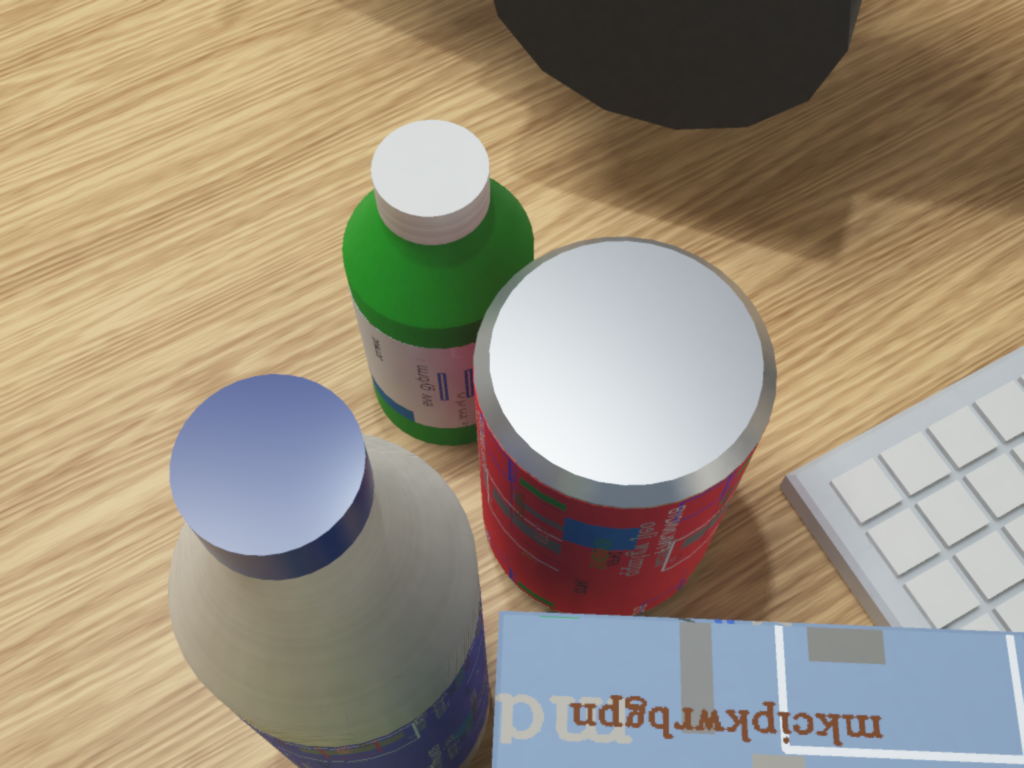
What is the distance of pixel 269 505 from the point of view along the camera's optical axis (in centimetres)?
17.5

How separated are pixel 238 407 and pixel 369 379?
0.713 ft

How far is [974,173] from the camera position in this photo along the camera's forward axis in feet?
1.434

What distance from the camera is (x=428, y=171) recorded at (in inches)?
11.57

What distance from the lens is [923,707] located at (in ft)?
0.599

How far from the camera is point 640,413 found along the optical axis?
0.273 meters

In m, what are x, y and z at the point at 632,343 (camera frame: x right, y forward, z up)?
(0.029, 0.281, 0.010)

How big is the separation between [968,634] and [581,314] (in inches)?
4.97

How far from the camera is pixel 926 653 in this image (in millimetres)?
186

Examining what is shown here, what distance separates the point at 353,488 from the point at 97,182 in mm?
305

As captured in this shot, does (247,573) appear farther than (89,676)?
No

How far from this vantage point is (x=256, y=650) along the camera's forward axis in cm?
20.4

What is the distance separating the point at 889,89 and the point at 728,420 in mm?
241

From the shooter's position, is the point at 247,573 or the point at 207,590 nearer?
the point at 247,573

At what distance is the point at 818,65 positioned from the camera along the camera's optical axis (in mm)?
333

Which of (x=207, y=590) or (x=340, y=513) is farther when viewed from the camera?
(x=207, y=590)

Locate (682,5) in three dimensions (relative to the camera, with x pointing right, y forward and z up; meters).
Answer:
(0.049, 0.330, 0.108)
